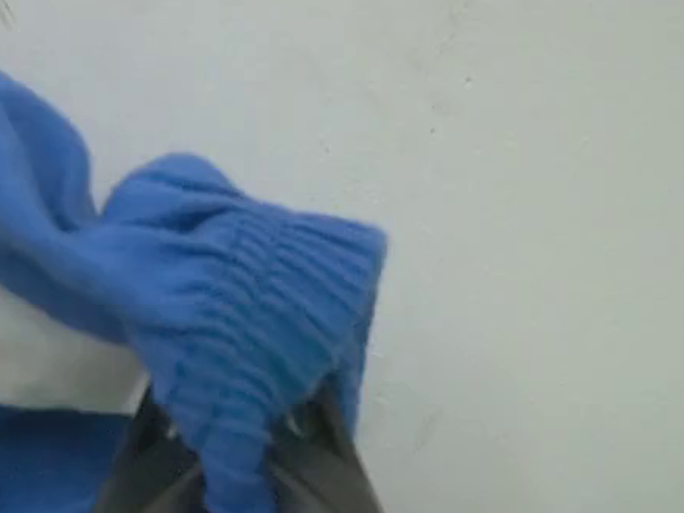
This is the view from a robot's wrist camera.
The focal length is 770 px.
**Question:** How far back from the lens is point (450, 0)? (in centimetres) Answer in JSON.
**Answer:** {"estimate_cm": 19.6}

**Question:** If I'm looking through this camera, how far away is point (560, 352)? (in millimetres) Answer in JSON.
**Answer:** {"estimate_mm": 195}

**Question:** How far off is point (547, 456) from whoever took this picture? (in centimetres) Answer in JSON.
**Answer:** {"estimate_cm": 19.8}

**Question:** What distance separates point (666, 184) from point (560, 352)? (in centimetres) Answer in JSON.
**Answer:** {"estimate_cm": 4.6}

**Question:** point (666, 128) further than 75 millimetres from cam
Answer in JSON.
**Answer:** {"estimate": true}

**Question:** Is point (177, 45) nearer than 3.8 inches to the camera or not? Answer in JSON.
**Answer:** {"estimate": false}

